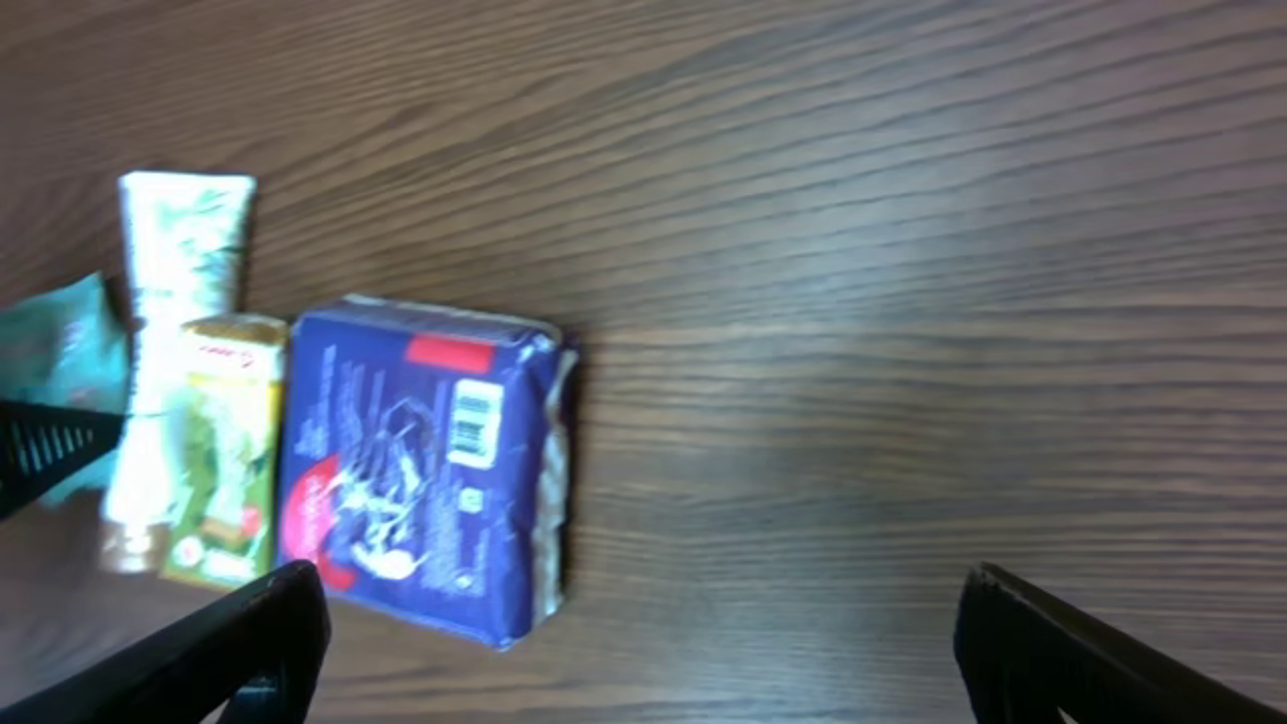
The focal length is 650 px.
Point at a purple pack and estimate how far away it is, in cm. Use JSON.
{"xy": [423, 491], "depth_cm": 26.0}
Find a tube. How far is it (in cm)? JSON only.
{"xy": [186, 210], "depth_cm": 34.8}
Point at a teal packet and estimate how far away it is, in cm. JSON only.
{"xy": [65, 348], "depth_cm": 37.2}
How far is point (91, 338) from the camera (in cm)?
37.1
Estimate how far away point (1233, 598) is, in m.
0.228
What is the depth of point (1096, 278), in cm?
23.6
